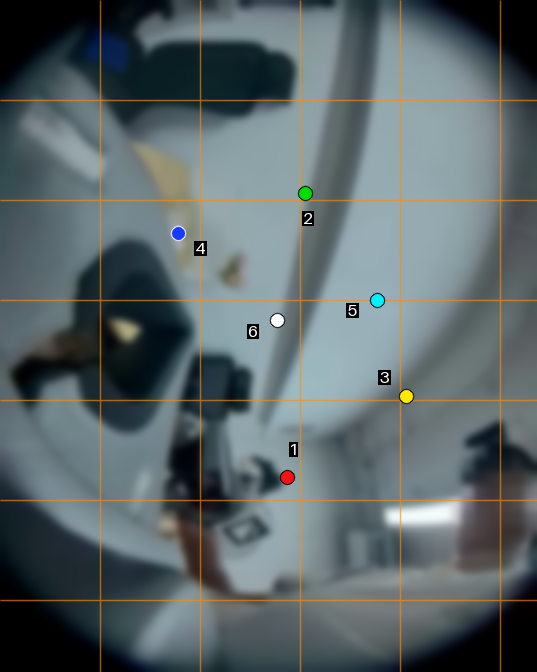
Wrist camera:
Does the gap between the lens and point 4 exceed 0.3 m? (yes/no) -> Yes
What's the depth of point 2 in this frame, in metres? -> 0.64 m
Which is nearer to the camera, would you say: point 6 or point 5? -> Point 5
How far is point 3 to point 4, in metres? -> 2.82 m
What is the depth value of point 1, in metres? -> 2.32 m
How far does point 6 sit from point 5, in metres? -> 0.69 m
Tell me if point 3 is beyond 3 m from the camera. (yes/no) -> No
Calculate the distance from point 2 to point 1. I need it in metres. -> 3.71 m
